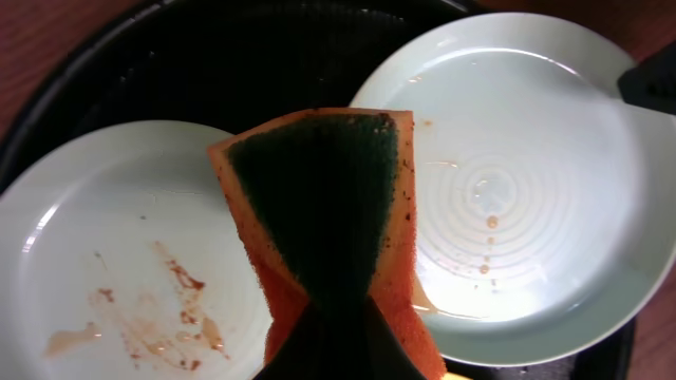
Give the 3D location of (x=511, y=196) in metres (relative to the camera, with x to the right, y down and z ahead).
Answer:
(0.096, 0.003, 0.194)

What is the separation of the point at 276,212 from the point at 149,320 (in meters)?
0.16

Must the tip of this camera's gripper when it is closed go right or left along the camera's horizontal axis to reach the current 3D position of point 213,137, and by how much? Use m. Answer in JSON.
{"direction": "left", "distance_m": 0.066}

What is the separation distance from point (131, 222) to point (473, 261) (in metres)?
0.19

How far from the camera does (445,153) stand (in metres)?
0.19

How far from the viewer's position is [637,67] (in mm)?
162

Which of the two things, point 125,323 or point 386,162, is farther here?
point 125,323

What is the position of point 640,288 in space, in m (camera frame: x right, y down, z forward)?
(0.167, 0.055, 0.189)

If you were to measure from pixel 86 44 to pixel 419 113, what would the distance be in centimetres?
18.2

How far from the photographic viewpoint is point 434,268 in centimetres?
19.4

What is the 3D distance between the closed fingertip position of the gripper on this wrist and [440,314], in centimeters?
12.1

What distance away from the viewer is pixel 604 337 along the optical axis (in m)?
0.19

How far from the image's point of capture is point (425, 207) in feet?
0.63

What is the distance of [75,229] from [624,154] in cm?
30.3

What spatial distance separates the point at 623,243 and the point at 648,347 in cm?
7.8

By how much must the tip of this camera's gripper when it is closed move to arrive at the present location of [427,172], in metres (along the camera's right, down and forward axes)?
(0.049, -0.044, 0.096)

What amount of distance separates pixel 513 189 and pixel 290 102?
13.6 centimetres

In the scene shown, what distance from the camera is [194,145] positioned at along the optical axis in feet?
0.60

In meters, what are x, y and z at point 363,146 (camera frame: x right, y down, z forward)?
(0.006, -0.011, 0.085)

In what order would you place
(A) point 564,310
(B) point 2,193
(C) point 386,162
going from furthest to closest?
(A) point 564,310
(B) point 2,193
(C) point 386,162

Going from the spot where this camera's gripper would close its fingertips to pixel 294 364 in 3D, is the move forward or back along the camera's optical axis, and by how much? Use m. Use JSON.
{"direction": "back", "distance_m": 0.036}

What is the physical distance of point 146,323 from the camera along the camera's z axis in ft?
0.62

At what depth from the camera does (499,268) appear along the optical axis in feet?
0.64

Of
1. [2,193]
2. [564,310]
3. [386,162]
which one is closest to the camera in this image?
[386,162]

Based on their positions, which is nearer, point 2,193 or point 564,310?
point 2,193

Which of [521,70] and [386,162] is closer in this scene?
[386,162]

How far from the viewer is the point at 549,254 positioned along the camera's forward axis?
19.7 cm
